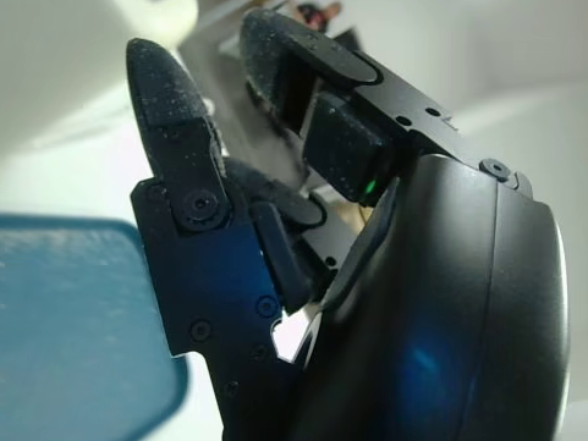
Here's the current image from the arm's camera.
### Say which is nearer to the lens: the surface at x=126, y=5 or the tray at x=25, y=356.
the surface at x=126, y=5

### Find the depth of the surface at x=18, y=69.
approximately 0.155 meters

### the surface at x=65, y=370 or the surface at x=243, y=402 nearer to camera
the surface at x=243, y=402

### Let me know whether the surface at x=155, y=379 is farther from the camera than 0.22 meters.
yes

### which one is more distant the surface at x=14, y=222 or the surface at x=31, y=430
the surface at x=14, y=222

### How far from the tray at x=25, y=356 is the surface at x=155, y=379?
approximately 0.101 meters

